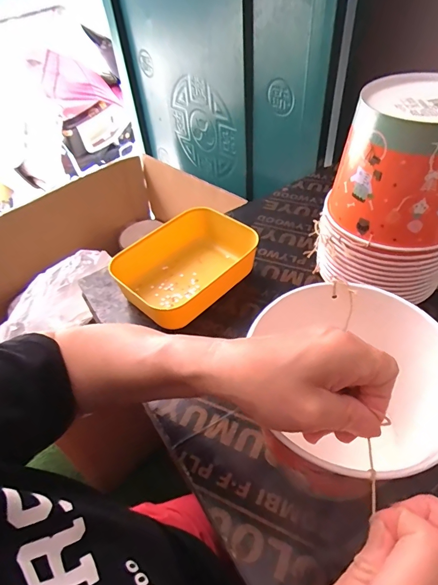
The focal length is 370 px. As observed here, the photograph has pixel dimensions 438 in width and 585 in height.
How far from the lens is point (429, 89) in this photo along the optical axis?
389 millimetres

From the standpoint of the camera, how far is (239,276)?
51.0 cm

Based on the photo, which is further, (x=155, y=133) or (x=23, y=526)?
(x=155, y=133)

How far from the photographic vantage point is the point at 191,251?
575 millimetres

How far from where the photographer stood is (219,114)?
2.924 feet

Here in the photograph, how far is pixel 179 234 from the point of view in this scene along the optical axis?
1.828 feet

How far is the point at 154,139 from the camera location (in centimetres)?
122.2

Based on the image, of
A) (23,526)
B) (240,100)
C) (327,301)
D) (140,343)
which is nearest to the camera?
(23,526)

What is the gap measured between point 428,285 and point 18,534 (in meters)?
0.498

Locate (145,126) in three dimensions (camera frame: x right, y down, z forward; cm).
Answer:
(-24.5, -55.5, 122.1)

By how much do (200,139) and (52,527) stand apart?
947mm

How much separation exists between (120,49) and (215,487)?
112.7 cm

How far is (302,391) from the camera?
21.0 centimetres

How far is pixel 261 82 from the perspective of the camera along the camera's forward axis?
0.758 meters

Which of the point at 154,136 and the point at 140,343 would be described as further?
the point at 154,136

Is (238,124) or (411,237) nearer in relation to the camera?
(411,237)

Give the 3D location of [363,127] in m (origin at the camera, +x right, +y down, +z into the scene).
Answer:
(0.154, -0.176, 0.393)

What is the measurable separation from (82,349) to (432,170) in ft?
1.206

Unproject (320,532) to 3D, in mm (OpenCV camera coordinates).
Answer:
(88, 210, 320)

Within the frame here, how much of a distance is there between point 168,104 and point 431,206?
829 millimetres

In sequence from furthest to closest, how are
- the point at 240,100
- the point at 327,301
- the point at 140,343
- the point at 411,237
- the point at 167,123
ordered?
the point at 167,123, the point at 240,100, the point at 411,237, the point at 327,301, the point at 140,343

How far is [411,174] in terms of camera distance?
36.4 centimetres

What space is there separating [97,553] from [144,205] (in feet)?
3.795
